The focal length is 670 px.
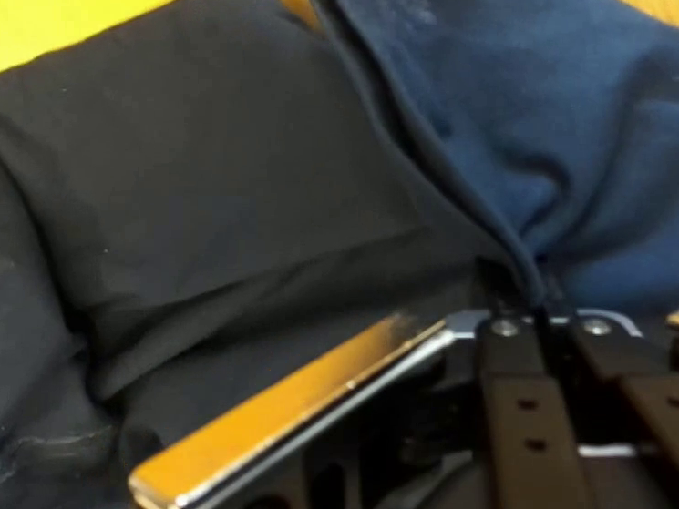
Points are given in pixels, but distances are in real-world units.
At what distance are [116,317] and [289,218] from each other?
0.242ft

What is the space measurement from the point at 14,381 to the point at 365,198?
0.132 m

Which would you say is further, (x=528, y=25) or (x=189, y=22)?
(x=189, y=22)

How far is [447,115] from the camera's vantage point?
0.579 feet

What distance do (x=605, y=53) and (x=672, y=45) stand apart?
0.055 feet

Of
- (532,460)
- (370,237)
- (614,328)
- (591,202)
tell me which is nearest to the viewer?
(532,460)

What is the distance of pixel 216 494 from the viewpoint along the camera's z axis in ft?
0.295

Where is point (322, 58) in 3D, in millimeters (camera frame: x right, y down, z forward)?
(-5, -62, 212)

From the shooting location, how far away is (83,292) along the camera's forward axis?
0.811 ft

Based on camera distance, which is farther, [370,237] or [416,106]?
[370,237]

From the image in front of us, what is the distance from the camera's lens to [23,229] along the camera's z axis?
0.244 m

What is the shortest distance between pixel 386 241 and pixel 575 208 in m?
0.067

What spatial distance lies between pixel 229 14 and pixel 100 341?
12.5cm

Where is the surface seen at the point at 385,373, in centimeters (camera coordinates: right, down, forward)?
(0.8, 2.0, 11.4)

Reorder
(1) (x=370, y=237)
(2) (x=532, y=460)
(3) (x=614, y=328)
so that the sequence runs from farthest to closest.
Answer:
(1) (x=370, y=237)
(3) (x=614, y=328)
(2) (x=532, y=460)

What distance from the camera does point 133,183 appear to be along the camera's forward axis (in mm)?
238

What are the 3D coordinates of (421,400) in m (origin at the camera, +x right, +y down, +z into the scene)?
(0.015, 0.026, 0.121)

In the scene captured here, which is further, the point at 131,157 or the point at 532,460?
the point at 131,157

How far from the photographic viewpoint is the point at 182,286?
0.773 ft

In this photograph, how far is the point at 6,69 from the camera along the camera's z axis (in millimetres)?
246

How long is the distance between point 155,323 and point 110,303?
0.055ft

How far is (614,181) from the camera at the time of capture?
0.549 feet

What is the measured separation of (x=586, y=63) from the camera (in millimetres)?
167
